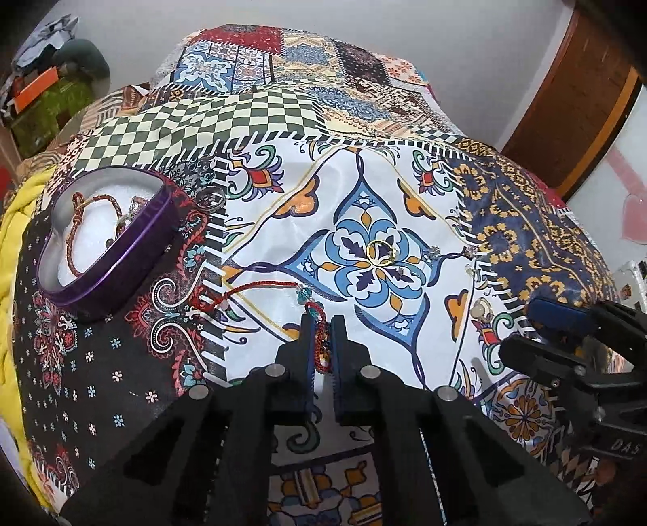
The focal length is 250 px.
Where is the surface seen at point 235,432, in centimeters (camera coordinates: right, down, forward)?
(-2.4, 4.5, 5.1)

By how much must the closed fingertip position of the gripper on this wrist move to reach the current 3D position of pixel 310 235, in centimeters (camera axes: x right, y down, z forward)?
(-0.9, -5.0, 2.1)

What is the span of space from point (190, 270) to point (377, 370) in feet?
0.352

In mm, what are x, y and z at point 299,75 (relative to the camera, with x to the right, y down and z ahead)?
(-54, -386, 411)

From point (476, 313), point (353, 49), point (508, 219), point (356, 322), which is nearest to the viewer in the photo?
point (356, 322)

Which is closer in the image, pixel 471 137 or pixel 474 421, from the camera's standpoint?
pixel 474 421

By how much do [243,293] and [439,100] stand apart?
1.880 metres

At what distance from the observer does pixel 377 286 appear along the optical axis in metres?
0.142

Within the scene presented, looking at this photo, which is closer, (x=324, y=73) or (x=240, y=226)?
(x=240, y=226)

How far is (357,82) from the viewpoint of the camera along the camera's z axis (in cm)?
47.5

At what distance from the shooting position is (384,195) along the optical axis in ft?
0.564

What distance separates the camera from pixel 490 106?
53.40 inches

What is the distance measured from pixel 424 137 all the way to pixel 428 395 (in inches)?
9.89

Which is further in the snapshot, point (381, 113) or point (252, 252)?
point (381, 113)

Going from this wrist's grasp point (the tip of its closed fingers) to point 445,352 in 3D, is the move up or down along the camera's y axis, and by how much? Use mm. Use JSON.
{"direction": "down", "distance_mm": 18}

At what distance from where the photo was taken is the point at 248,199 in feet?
0.517

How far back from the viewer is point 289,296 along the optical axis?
126mm

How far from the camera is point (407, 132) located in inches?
9.14

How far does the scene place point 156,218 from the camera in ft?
0.365

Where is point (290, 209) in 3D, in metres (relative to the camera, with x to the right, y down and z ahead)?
(-0.022, -0.033, 0.155)

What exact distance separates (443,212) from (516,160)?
2.136 meters

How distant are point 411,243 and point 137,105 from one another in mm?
547

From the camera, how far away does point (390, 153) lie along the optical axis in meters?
0.179

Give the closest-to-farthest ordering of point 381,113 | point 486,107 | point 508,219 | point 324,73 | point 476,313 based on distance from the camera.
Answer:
point 476,313, point 508,219, point 381,113, point 324,73, point 486,107

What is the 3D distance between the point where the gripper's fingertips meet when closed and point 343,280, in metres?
0.027

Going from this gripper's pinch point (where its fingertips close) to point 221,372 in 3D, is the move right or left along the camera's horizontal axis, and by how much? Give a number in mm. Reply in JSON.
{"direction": "left", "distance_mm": 46}

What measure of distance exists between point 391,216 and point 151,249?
15.7cm
